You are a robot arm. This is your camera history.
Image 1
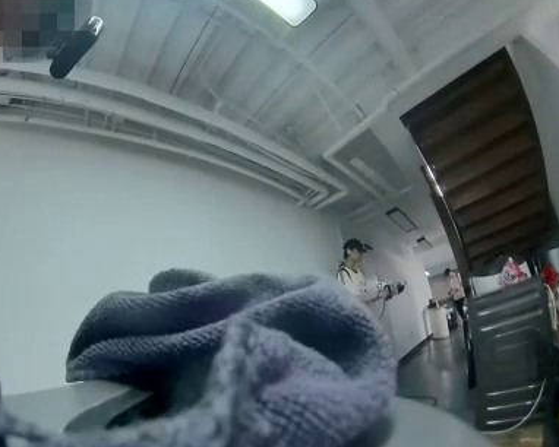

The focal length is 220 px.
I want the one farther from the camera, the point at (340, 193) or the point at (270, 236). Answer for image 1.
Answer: the point at (340, 193)
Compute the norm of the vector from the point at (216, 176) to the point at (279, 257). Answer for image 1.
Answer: 3.1 feet
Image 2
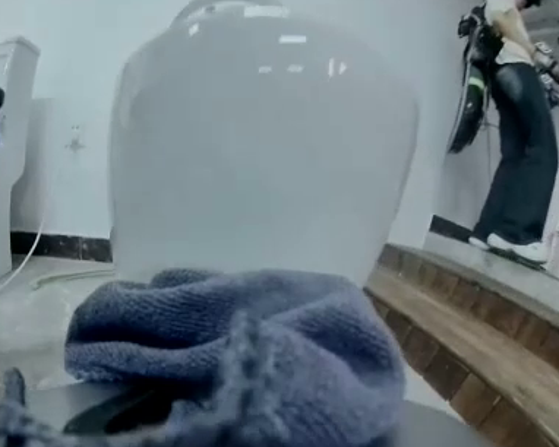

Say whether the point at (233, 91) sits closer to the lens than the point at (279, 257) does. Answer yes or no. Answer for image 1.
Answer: yes
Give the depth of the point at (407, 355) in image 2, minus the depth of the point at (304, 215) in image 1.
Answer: -7.2 feet
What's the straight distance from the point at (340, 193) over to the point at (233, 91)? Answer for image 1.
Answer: 5.2 feet
